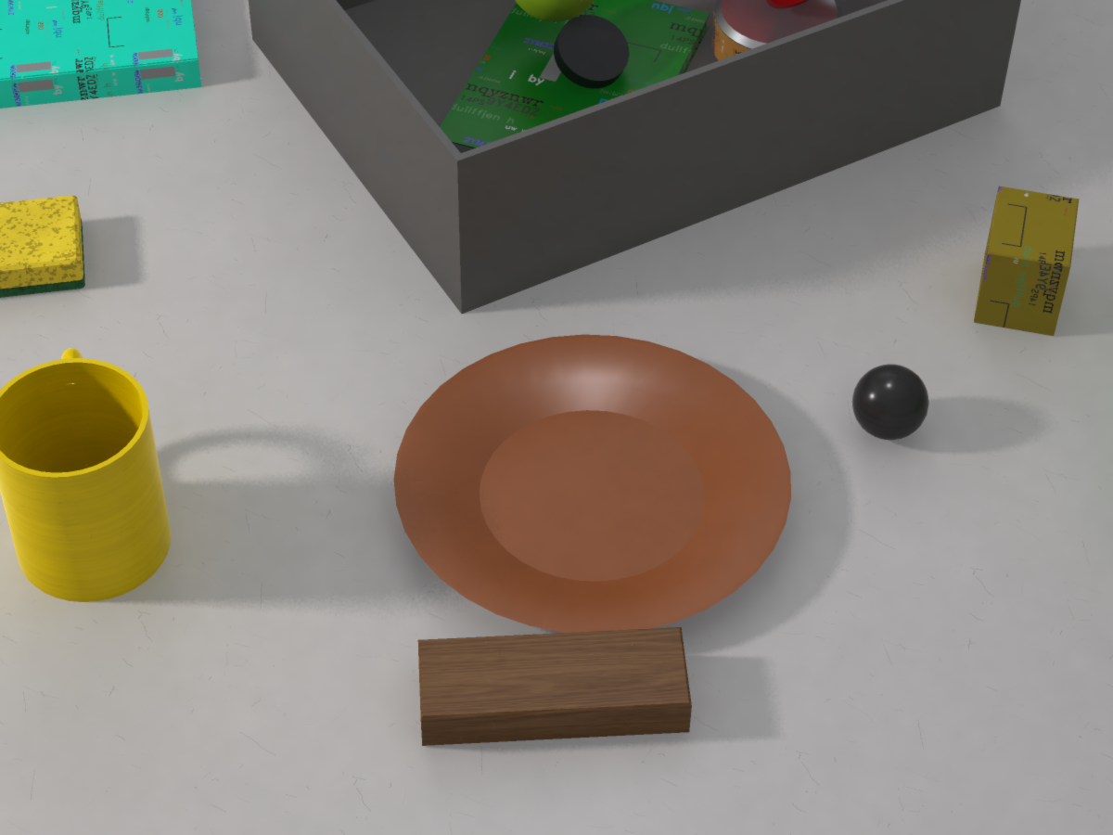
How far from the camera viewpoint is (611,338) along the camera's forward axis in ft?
4.33

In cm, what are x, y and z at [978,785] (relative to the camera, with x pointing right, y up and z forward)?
(21.1, -18.3, 113.6)

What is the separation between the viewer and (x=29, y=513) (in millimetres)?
1162

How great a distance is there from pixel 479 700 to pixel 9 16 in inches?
25.20

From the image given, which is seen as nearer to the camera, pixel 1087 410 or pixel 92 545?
pixel 92 545

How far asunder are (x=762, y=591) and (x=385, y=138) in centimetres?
36.7

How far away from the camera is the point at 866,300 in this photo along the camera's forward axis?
53.92 inches

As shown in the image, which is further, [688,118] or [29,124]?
[29,124]

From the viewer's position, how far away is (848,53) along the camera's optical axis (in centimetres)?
138.0

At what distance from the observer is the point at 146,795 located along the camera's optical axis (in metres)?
1.13

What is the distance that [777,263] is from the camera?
4.563ft

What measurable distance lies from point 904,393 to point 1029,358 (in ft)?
0.38

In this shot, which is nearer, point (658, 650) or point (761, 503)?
point (658, 650)

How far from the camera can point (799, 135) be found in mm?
1409

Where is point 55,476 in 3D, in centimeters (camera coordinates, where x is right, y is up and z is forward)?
(-25.0, -2.9, 113.4)

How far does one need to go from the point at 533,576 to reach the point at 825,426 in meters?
0.20

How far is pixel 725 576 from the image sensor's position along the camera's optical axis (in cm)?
120.4

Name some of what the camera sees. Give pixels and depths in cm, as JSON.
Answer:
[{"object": "block", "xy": [553, 686], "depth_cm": 114.3}, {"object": "mug", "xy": [91, 508], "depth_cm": 115.6}]
